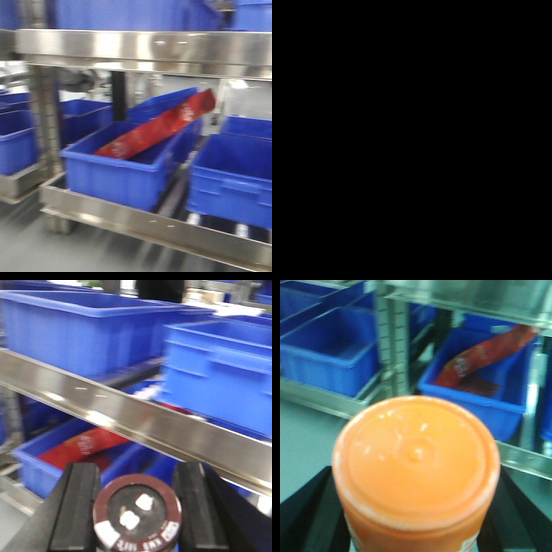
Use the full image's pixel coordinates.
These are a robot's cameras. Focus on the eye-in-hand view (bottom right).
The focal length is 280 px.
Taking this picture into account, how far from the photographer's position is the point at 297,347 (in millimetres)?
1239

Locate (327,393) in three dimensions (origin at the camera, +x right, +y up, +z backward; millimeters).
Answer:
(-386, 100, -1204)

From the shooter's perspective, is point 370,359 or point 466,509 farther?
point 370,359

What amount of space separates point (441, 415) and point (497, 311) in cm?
62.4

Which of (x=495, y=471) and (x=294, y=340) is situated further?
(x=294, y=340)

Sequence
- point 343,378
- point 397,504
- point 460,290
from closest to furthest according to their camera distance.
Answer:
point 397,504, point 460,290, point 343,378

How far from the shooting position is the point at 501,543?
82 mm

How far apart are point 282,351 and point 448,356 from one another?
0.70 metres

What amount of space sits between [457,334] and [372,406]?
121.0cm

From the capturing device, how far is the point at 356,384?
3.772ft

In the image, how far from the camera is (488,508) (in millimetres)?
94

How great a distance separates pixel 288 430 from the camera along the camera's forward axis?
1.26 meters

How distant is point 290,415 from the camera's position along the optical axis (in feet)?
4.47

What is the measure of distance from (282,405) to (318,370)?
387 millimetres

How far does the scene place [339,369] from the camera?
1091 millimetres

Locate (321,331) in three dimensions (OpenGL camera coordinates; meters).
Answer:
(-0.466, 0.416, -1.357)

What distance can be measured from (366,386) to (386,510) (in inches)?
45.04

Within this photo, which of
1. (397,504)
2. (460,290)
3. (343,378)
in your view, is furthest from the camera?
(343,378)

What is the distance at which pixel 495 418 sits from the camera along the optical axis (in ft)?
3.24

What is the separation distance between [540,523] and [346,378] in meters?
1.09

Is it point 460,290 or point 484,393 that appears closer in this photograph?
point 460,290

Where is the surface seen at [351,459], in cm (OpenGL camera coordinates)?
(-2.0, -1.4, -8.8)

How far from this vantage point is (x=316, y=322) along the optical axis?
4.288 feet
